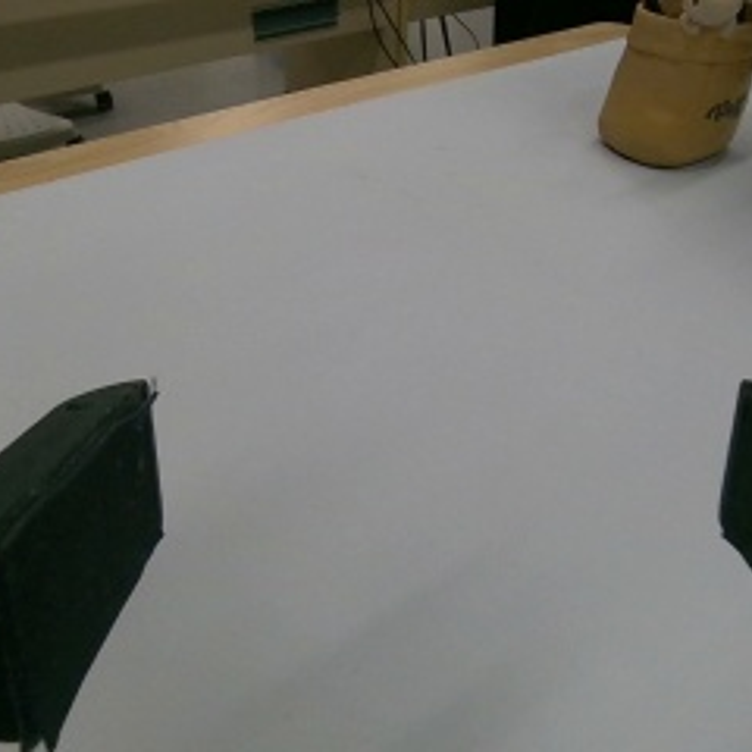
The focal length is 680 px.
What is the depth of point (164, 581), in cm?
19.7
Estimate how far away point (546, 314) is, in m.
0.294
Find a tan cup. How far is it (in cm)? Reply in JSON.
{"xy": [681, 86], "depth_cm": 37.0}
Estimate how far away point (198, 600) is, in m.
0.193
